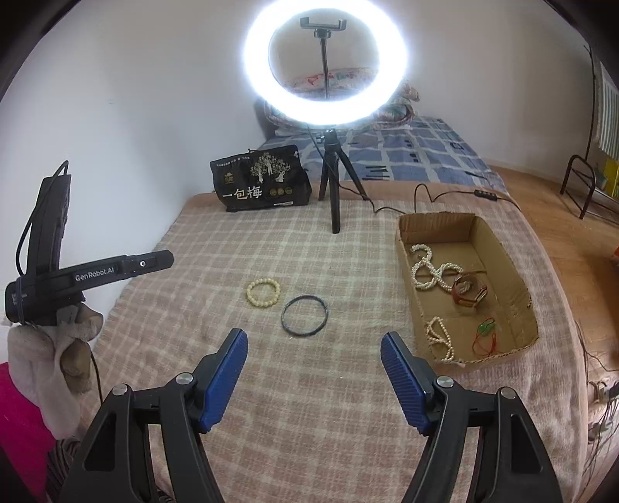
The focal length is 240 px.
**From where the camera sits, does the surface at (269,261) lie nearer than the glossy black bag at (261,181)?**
yes

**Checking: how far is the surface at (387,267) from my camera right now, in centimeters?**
roughly 38.7 cm

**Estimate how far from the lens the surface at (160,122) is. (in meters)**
roughly 0.498 m

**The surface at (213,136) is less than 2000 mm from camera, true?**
yes

